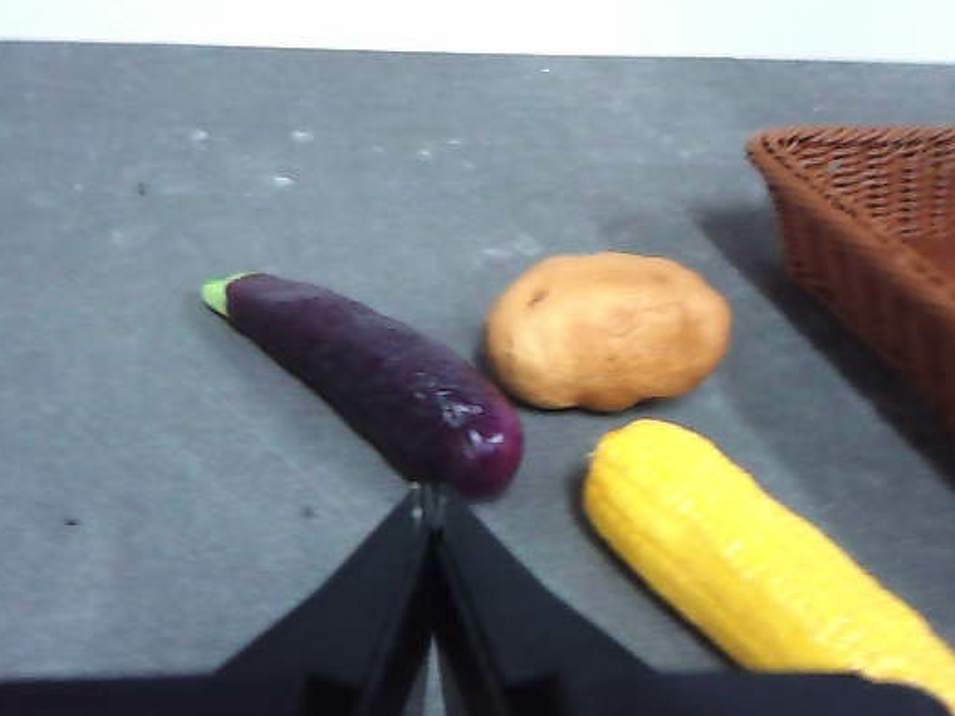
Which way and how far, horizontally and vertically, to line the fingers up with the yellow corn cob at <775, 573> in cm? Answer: 9.2 right / 6.4 down
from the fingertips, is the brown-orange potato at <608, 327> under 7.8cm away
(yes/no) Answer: No
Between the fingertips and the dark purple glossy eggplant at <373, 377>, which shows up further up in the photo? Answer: The dark purple glossy eggplant at <373, 377>
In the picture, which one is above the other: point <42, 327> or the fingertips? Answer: Point <42, 327>
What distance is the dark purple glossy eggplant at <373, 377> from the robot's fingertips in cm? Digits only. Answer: 15.8
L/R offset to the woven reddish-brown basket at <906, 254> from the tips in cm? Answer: 18.9 right
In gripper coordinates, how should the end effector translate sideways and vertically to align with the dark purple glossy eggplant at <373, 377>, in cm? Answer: 2.0 left / 4.0 down
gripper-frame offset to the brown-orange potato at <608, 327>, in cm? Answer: 6.6 right / 3.0 down / 17.5 forward
